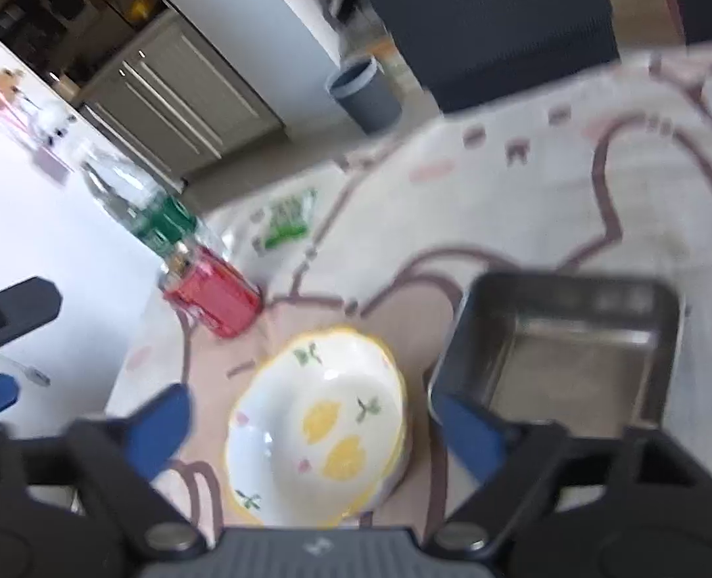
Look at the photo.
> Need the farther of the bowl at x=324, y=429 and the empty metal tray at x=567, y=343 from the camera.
The bowl.
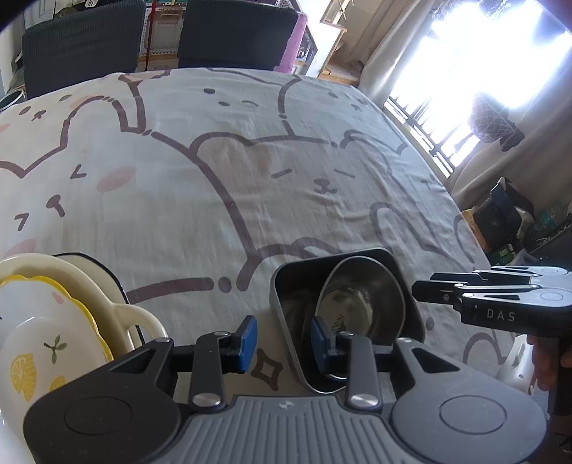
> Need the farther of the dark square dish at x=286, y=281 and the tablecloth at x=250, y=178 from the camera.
The tablecloth.
